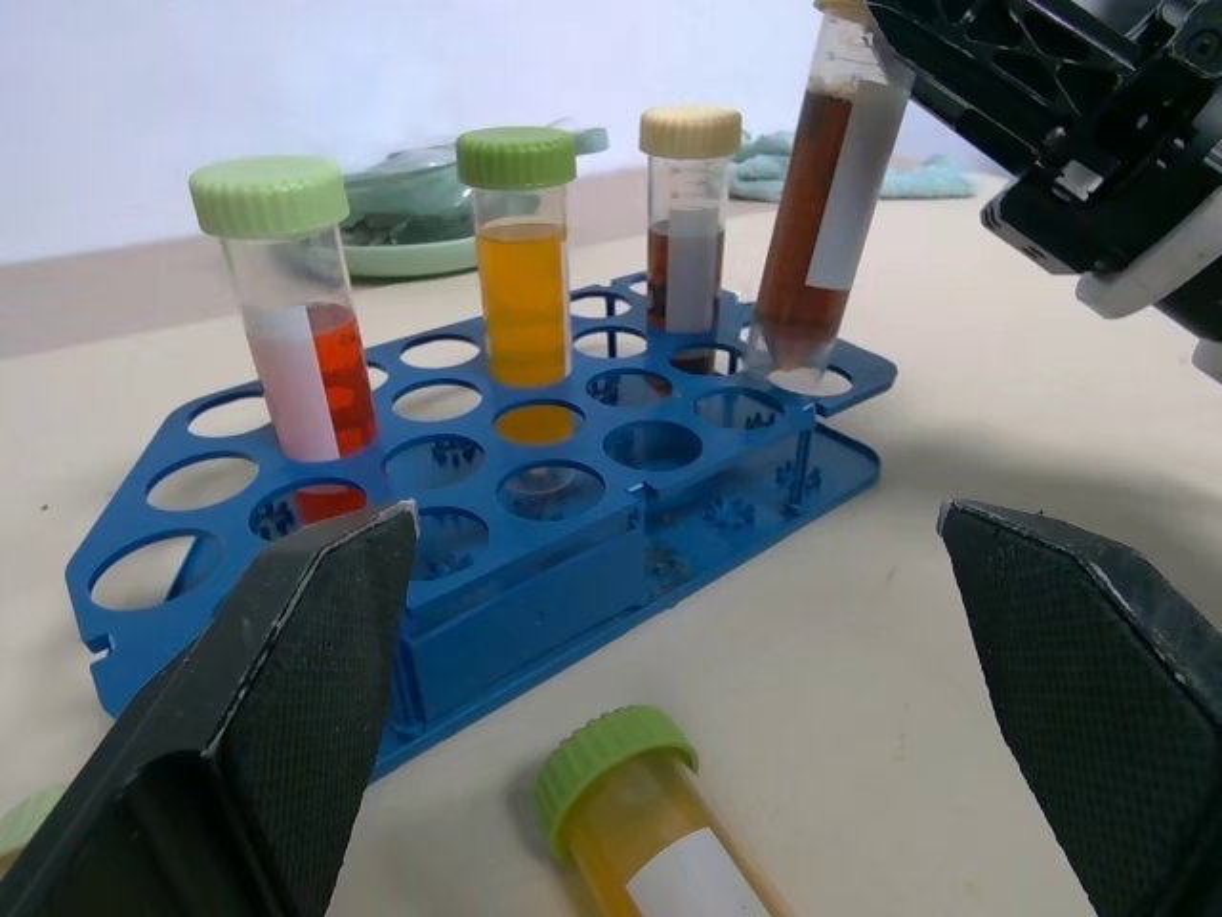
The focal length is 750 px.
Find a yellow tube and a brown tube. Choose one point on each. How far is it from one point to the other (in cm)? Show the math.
Yellow tube: pixel (650, 831), depth ≈ 13.6 cm
Brown tube: pixel (820, 213), depth ≈ 21.1 cm
Gap across the image ≈ 14.8 cm
Depth gap = 21.1 − 13.6 = 7.5 cm
Straight-line distance = √(gap across the image² + depth gap²) = √(14.8² + 7.5²) = 16.6 cm
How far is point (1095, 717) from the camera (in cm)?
7.1
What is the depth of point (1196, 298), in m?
0.183
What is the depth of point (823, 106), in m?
0.196
